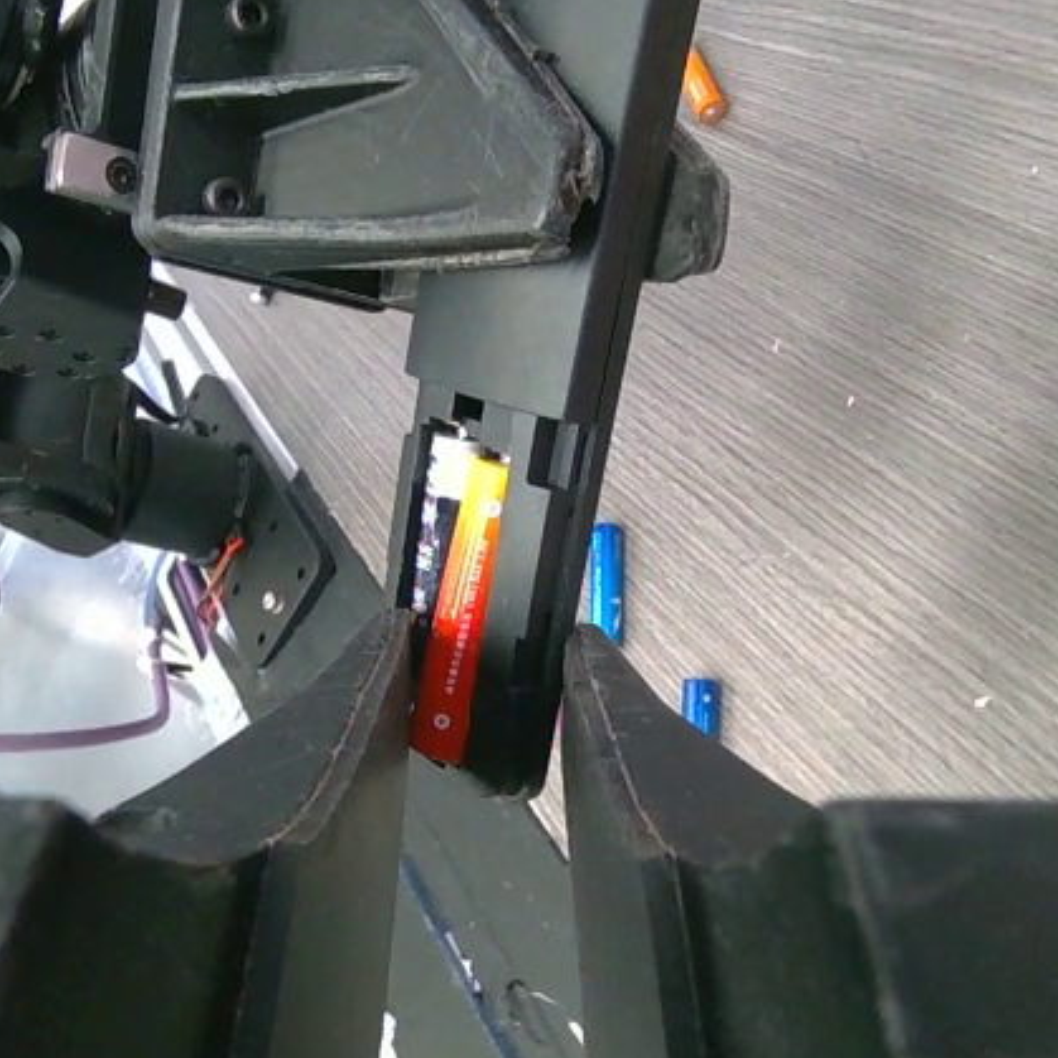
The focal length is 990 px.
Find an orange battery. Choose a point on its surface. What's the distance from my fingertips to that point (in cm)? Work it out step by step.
Where the fingertips would meet: at (485, 636), depth ~ 14.9 cm
Orange battery: at (440, 720), depth ~ 13.6 cm
Ahead = object depth - fingertip depth = 13.6 - 14.9 = -1.3 cm
Right of the fingertips ~ -0.6 cm
Down from the fingertips ~ 1.0 cm
Distance = sqrt(ahead**2 + right**2 + down**2) = sqrt((-1.3)**2 + (-0.6)**2 + 1.0**2) = 1.7 cm
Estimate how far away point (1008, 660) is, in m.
0.245
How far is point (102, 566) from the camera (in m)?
0.641
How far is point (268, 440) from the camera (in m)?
0.530
